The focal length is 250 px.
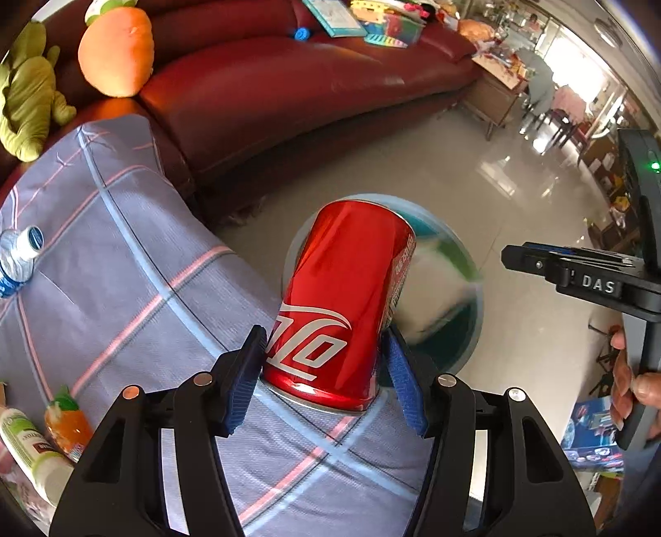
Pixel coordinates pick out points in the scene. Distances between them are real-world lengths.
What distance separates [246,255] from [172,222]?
1.737 feet

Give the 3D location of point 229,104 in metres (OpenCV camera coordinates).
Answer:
(-0.184, -0.323, 0.399)

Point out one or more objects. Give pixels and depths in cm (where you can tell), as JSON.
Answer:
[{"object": "small orange bottle", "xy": [68, 425]}, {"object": "water bottle", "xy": [18, 256]}, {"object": "table", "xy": [123, 256], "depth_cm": 15.9}, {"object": "white-green tube", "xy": [29, 450]}, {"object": "blurred box", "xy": [437, 281], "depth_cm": 27.0}, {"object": "bin", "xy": [462, 338], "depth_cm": 24.1}]

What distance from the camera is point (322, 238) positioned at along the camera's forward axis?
0.365 ft

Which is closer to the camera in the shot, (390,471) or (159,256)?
(390,471)

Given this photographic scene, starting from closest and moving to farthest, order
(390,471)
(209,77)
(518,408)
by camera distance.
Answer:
(518,408)
(390,471)
(209,77)

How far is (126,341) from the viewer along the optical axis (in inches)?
5.29

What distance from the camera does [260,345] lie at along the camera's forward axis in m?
0.100

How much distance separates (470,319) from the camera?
0.248 m

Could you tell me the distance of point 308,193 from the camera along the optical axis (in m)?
0.825

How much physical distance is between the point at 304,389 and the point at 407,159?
1.123 m

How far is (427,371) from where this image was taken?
78 mm

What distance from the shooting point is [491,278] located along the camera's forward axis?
0.802 m

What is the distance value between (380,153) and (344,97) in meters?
0.501

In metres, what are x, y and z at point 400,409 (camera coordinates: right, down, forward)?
(0.052, 0.094, 0.146)

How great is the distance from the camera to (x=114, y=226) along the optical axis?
0.168 meters

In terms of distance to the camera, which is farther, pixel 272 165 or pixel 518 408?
pixel 272 165

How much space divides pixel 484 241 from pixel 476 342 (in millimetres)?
828
